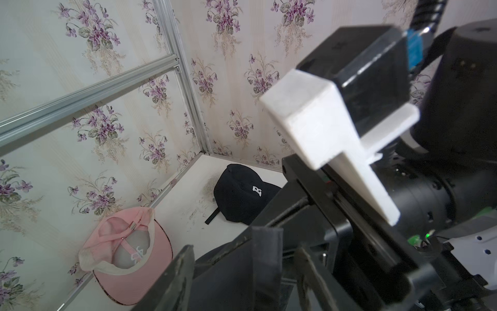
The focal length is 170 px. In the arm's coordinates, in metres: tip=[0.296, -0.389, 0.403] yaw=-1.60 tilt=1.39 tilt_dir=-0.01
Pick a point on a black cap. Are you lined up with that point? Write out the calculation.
Black cap: at (244, 195)
Going straight down, the gripper lands at: (248, 264)
Gap right in the image ≈ -0.038 m
Gap up in the image ≈ 0.294 m
Image right, in the arm's axes = (cos(yaw), sin(yaw)) = (cos(-1.60), sin(-1.60)) = (-0.029, -1.000)
Image up, in the arm's axes = (-sin(yaw), cos(yaw)) = (1.000, -0.029)
Move = gap right × image right + gap up × image up = -0.038 × (-0.029, -1.000) + 0.294 × (1.000, -0.029) = (0.295, 0.029) m
Goal = tip + move = (0.296, -0.389) + (0.295, 0.029) = (0.591, -0.360) m
Length of the move = √(0.295² + 0.029²) = 0.296 m
Lined up (within 0.02 m)? 0.296 ≥ 0.02, so no
